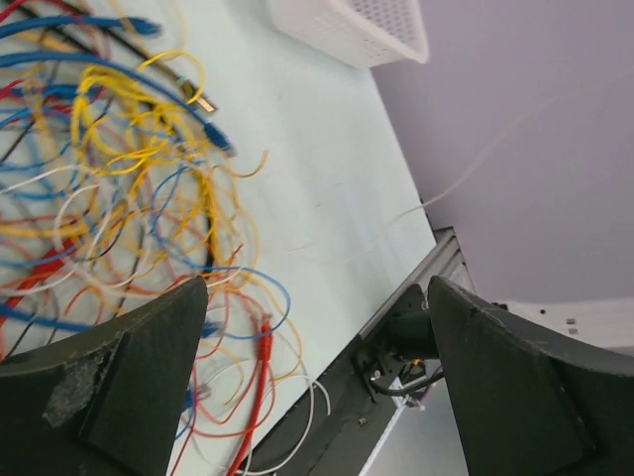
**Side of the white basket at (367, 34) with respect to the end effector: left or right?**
right

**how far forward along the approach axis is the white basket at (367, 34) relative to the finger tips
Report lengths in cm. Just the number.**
40.1

